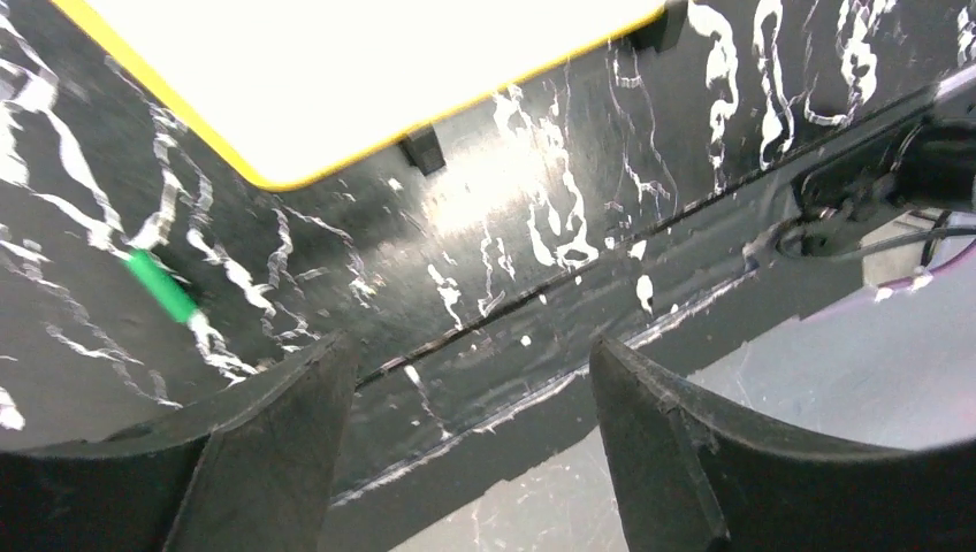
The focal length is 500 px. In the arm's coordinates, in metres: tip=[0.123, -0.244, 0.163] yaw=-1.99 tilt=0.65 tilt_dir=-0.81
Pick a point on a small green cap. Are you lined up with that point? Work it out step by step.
Small green cap: pixel (161, 286)
Where the gripper would land if lowered vertically: (403, 241)
Gap right in the image ~ -0.124 m
Gap up in the image ~ -0.014 m
Image right, in the arm's axes = (cos(yaw), sin(yaw)) = (cos(-1.99), sin(-1.99)) = (-0.407, -0.913)
Image up, in the arm's axes = (-sin(yaw), cos(yaw)) = (0.913, -0.407)
Move = gap right * image right + gap up * image up = -0.124 * (-0.407, -0.913) + (-0.014) * (0.913, -0.407) = (0.038, 0.119) m
Goal = tip + move = (0.123, -0.244) + (0.038, 0.119) = (0.161, -0.125) m
Distance to move = sqrt(0.038**2 + 0.119**2) = 0.125 m
Lined up (within 0.02 m)? 0.125 >= 0.02, so no
